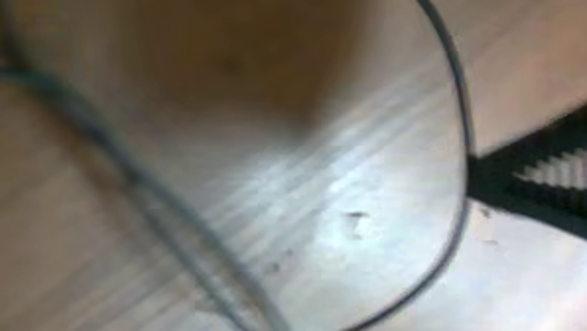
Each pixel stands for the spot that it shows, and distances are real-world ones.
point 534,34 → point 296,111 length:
19.4 cm
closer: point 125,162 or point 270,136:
Point 125,162
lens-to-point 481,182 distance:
27.6 cm
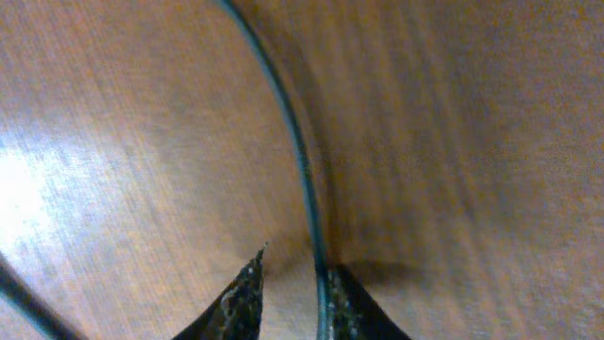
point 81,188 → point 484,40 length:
14.6 cm
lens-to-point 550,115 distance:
9.4 cm
